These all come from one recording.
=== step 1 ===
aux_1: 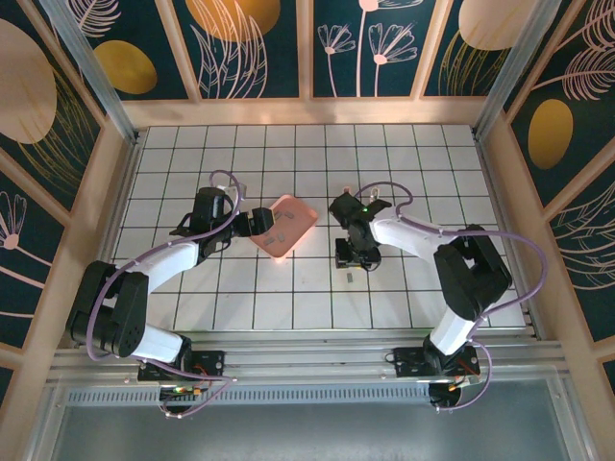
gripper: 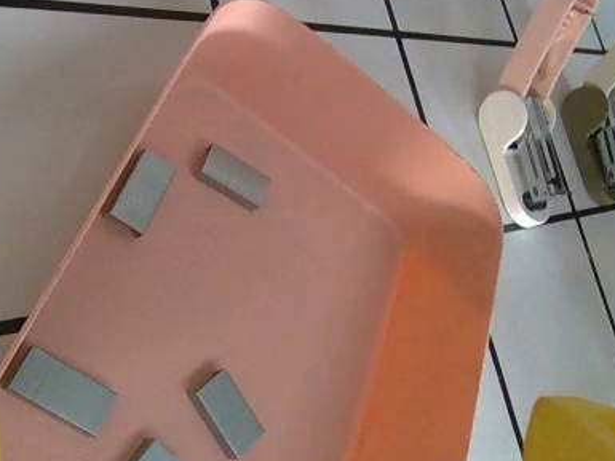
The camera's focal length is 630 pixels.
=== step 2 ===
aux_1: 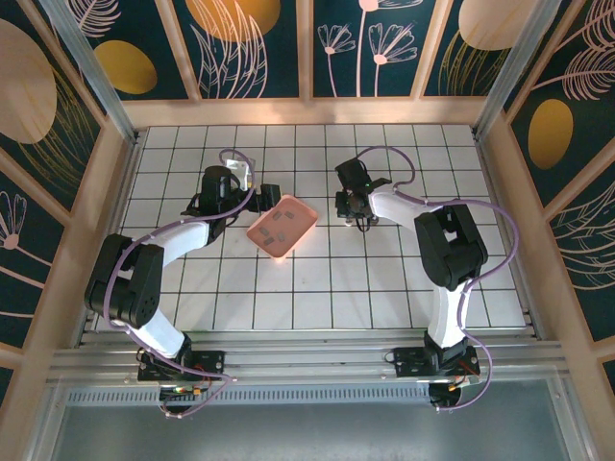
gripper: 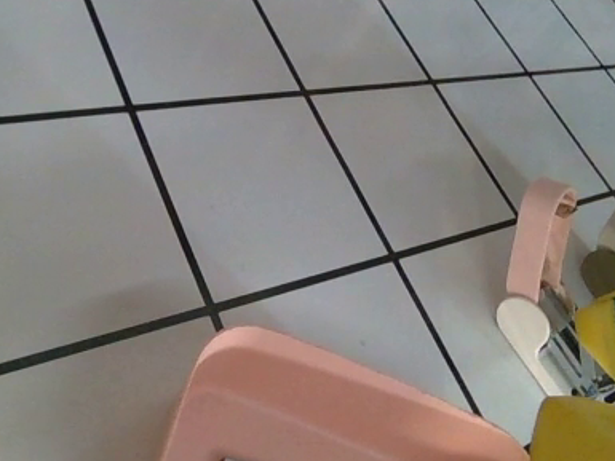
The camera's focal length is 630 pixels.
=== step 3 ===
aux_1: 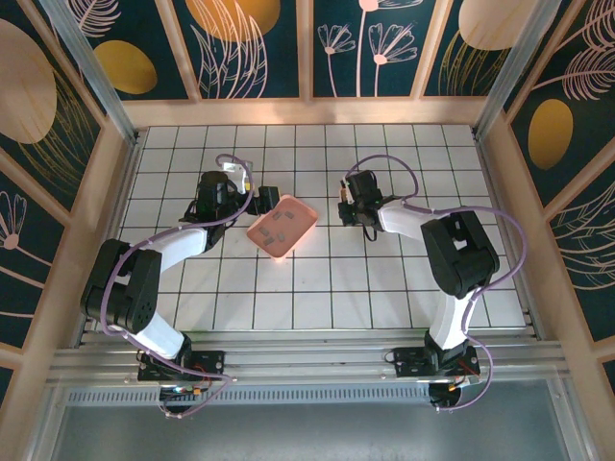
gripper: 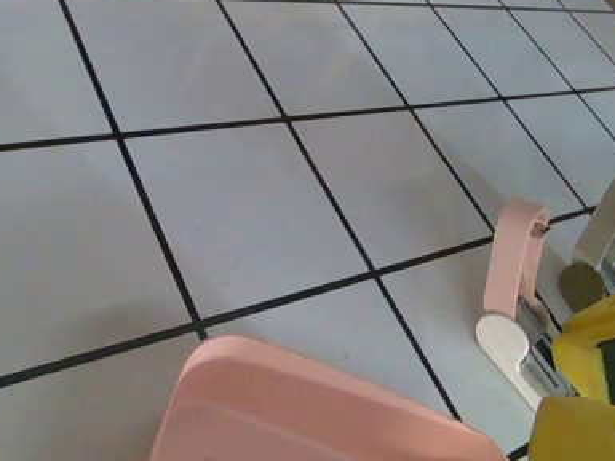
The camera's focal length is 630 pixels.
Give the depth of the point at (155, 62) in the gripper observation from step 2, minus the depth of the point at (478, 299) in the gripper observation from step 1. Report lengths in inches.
2.9 inches
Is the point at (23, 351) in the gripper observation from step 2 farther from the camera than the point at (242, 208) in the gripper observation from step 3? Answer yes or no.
No
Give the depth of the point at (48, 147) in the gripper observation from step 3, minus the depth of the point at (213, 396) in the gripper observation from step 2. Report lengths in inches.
1.6 inches
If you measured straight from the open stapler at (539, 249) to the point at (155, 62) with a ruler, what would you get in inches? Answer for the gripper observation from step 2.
7.8 inches
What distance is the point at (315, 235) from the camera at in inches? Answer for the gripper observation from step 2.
11.5 inches
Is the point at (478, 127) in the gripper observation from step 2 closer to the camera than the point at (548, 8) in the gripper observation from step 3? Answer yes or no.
Yes
